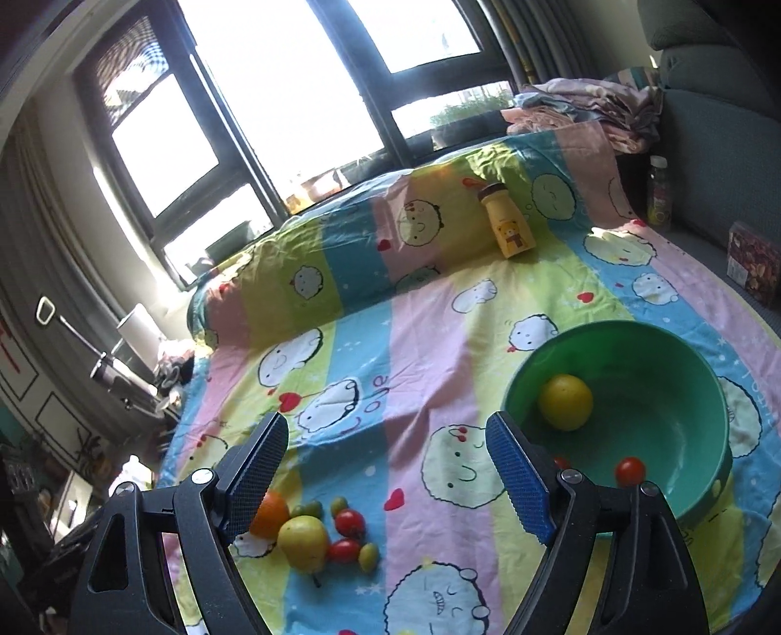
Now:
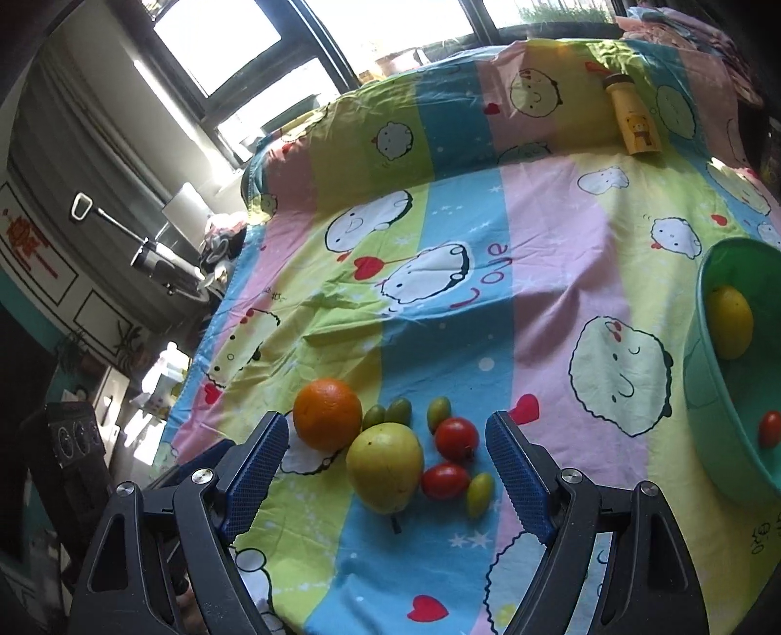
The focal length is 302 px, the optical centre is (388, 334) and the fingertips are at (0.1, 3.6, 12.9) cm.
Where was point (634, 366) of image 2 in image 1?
[478, 456]
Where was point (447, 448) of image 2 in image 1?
[342, 529]
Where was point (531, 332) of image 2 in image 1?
[397, 445]
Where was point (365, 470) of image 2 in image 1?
[287, 545]
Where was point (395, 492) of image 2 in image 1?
[309, 558]
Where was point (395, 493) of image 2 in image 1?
[310, 558]
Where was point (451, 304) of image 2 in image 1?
[341, 431]
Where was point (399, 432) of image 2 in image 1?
[308, 520]
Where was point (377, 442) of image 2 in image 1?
[293, 526]
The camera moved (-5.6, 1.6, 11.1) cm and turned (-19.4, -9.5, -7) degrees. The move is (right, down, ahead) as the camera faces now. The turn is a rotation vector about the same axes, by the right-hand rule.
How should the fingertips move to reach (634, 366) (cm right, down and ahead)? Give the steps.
Same point in image 1: (478, 456)
Lens distortion: too large to triangulate
Depth by eye ≈ 16.4 cm
Right of the camera ≈ 17.8 cm
Down from the camera ≈ 2.3 cm
Offset = (right, down, depth) - fingertips = (17.8, 2.3, 16.4) - (0.1, 3.6, 12.9) = (17.7, -1.3, 3.5) cm
Is that point where the fingertips would close? no
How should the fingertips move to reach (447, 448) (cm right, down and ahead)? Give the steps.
Same point in image 1: (342, 529)
Lens distortion: too large to triangulate
Depth by eye ≈ 19.1 cm
Right of the camera ≈ 4.0 cm
Down from the camera ≈ 7.7 cm
Offset = (right, down, depth) - fingertips = (4.0, 7.7, 19.1) - (0.1, 3.6, 12.9) = (3.9, 4.1, 6.2) cm
Is that point where the fingertips would close? no
